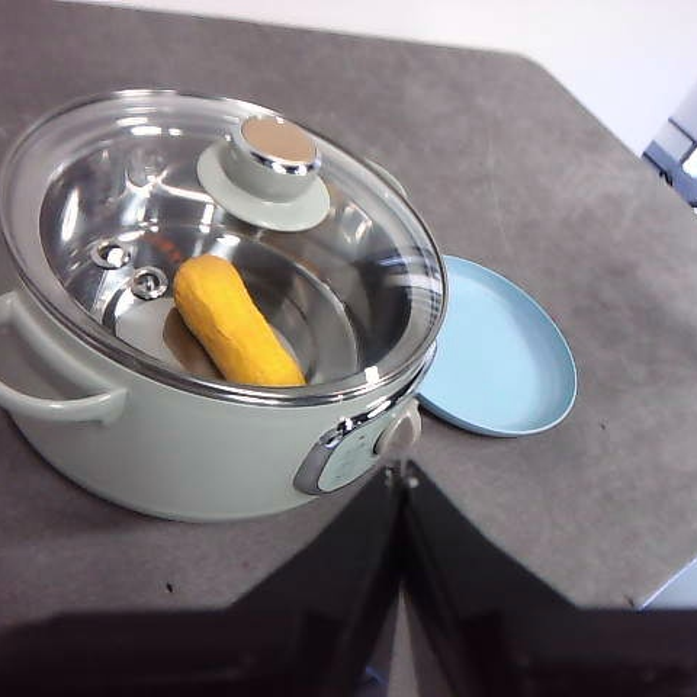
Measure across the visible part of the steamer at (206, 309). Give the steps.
True size ≈ 26.9 cm
Endpoints: (160, 518), (253, 103)
Size in the image = sqrt((253 - 160)^2 + (518 - 103)^2) = 425 px
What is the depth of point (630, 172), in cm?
100.6
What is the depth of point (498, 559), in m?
0.09
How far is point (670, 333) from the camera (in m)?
0.74
